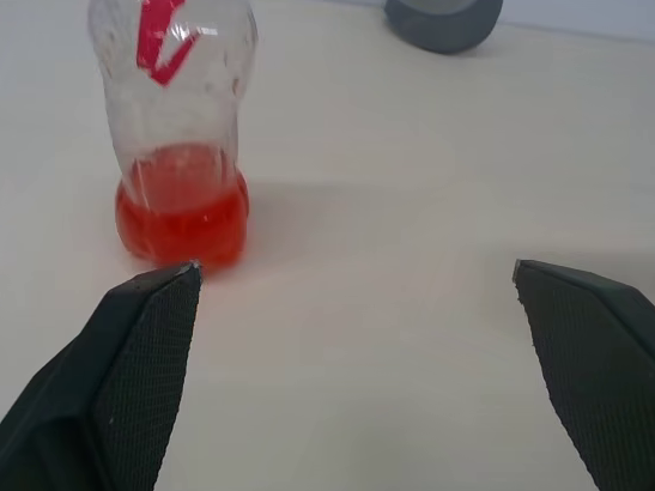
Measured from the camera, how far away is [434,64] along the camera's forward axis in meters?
0.446

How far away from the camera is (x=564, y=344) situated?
0.084 m

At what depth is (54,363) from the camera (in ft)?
0.205

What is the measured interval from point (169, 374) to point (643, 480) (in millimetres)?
74

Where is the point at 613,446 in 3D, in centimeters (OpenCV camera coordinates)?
(4.3, 3.0, 7.1)

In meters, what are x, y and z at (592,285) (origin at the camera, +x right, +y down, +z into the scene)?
(0.044, 0.007, 0.078)

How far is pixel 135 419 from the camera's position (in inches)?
2.66

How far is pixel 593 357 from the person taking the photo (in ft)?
0.250

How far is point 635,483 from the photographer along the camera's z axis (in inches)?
2.63

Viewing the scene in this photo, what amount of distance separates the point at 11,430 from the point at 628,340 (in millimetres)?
85

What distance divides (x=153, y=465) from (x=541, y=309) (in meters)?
0.074

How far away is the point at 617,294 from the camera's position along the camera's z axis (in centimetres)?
7.5

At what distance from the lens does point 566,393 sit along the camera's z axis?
82mm

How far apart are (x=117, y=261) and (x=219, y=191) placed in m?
0.058

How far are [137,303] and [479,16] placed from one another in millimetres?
484

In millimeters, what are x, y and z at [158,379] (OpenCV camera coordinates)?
(-27, 22, 76)

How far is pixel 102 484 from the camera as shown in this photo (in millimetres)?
62
